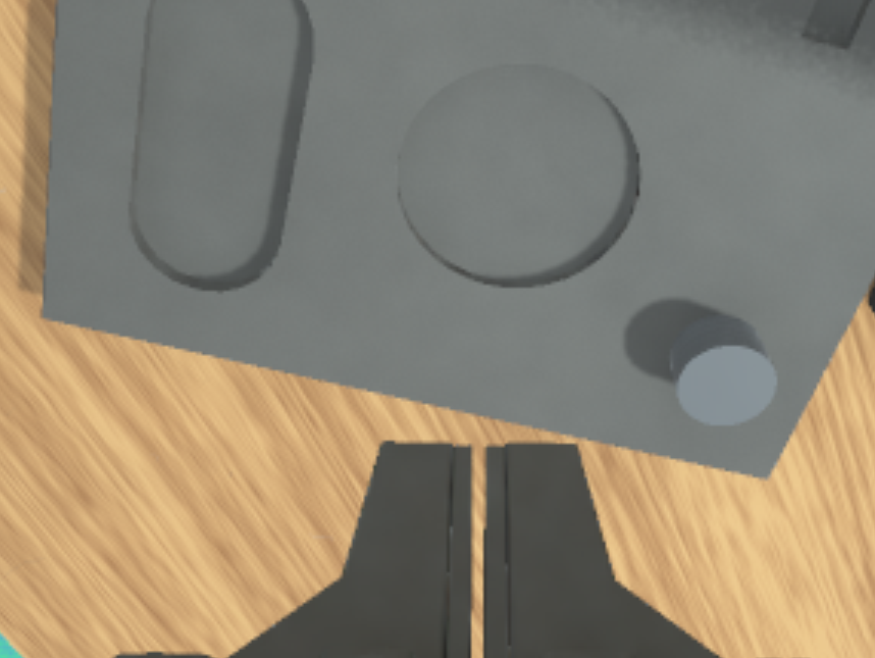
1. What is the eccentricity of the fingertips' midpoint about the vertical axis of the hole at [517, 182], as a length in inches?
1.1 inches
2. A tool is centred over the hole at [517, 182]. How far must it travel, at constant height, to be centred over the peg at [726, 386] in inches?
2.6 inches
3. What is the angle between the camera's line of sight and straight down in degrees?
33 deg
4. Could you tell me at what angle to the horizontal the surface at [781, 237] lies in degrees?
0 deg
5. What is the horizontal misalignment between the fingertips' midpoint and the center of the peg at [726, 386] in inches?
3.6 inches
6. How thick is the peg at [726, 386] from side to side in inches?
0.9 inches
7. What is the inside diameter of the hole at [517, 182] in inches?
2.1 inches
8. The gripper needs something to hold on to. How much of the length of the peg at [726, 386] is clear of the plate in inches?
0.5 inches
